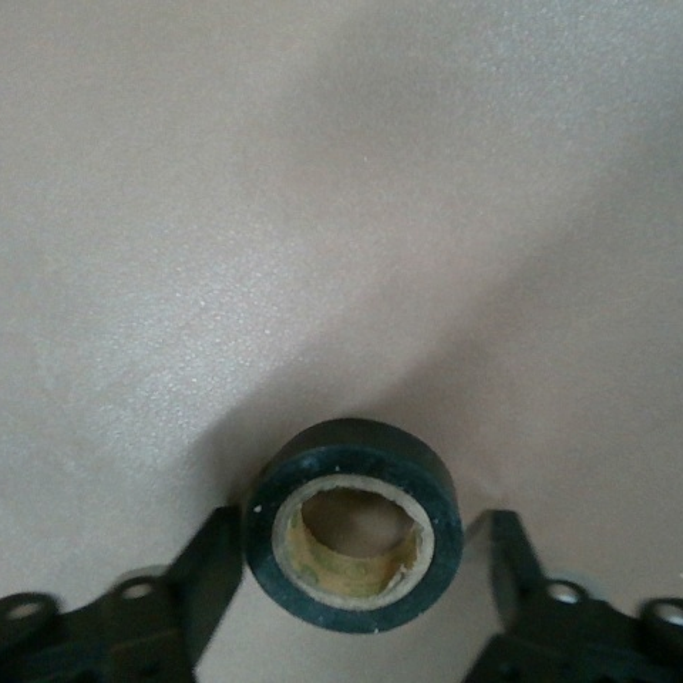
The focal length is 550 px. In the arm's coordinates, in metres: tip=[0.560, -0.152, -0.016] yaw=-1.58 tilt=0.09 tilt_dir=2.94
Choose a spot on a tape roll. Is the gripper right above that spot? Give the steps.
Tape roll: pixel (355, 525)
Spot straight below the gripper: (365, 556)
Error right in the picture ≈ -0.001 m
Error up in the picture ≈ 0.017 m
Picture right, in the arm's axes = (cos(yaw), sin(yaw)) = (cos(-1.58), sin(-1.58)) = (-0.009, -1.000)
Picture up, in the arm's axes = (-sin(yaw), cos(yaw)) = (1.000, -0.009)
Move = error right * picture right + error up * picture up = -0.001 * (-0.009, -1.000) + 0.017 * (1.000, -0.009) = (0.017, 0.001) m
Goal = tip + move = (0.560, -0.152) + (0.017, 0.001) = (0.577, -0.151) m
Distance to move = sqrt(0.017^2 + 0.001^2) = 0.017 m
Lined up (within 0.02 m)? 0.017 < 0.02, so yes
